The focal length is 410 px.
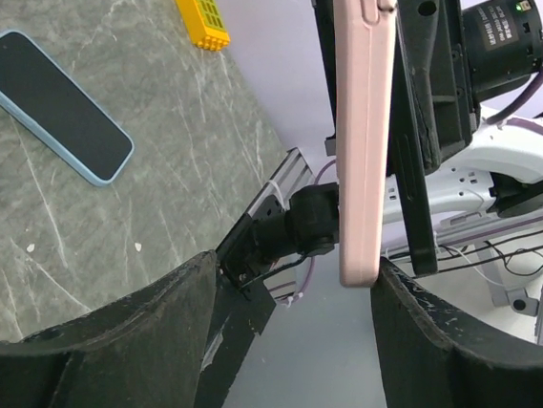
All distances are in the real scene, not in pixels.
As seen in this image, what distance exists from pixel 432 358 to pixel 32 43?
0.46 m

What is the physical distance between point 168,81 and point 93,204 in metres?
0.23

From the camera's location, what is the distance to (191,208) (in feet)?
1.73

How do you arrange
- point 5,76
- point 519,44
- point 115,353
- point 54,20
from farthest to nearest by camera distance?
point 54,20
point 5,76
point 519,44
point 115,353

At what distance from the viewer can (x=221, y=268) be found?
532mm

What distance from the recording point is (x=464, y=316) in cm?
8.6

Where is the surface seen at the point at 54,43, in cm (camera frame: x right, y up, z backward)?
(-22.1, 16.4, -44.5)

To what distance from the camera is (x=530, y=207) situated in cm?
47.6

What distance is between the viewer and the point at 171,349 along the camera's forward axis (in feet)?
0.33

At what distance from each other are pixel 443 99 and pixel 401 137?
0.07 m

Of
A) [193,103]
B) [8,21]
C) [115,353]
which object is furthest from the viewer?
[193,103]

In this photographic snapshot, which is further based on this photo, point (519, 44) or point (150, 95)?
point (150, 95)

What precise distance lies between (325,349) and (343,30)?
651 millimetres

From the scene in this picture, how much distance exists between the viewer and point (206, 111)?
0.63m

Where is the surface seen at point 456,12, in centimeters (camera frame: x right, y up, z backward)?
(9.6, 9.9, -20.6)

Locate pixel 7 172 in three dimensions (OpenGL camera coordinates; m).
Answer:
(-0.217, 0.026, -0.360)

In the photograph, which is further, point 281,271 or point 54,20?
point 281,271

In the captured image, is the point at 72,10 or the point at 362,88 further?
the point at 72,10

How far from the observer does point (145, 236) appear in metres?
0.46

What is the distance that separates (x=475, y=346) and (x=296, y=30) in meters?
0.74

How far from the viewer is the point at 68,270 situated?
37.3 cm

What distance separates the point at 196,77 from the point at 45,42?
231mm

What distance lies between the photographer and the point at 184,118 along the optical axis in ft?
1.91
